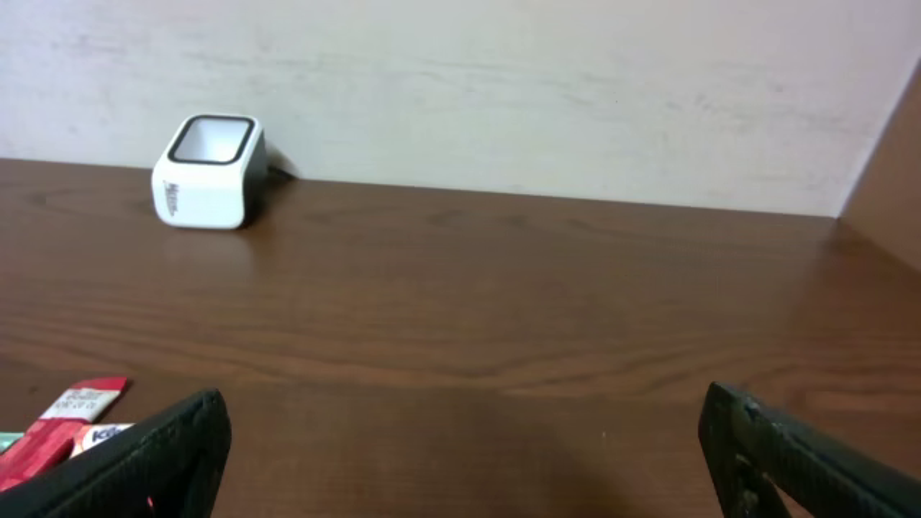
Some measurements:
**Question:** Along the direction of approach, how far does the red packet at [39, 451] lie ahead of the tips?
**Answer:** 10.8 centimeters.

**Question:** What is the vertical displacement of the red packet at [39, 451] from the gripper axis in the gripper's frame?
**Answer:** 12.5 centimeters down.

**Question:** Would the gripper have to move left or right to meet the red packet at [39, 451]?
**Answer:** Left.

